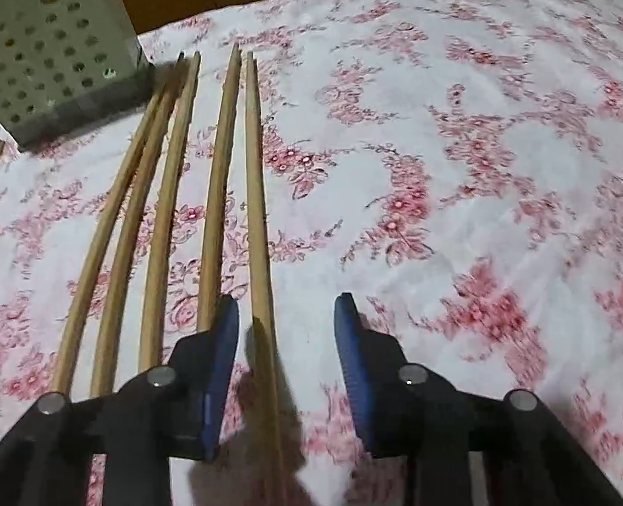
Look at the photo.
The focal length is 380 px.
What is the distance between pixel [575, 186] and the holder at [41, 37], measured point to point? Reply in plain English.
approx 13.2 in

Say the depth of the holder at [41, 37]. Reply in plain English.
Around 6.5 in.

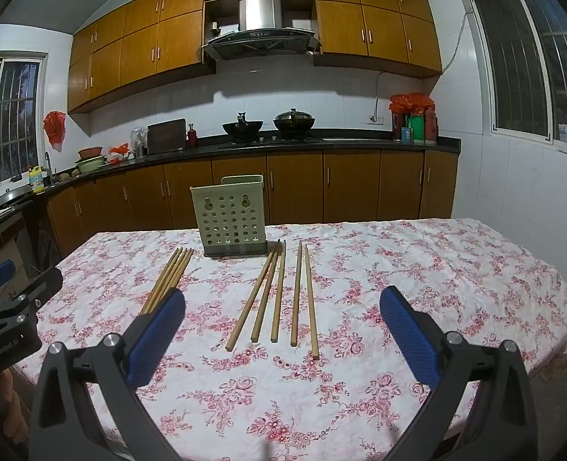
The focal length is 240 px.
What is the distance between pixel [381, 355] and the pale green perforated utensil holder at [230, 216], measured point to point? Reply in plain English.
approx 13.4 in

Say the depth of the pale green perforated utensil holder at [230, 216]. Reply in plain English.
Around 17.1 in.

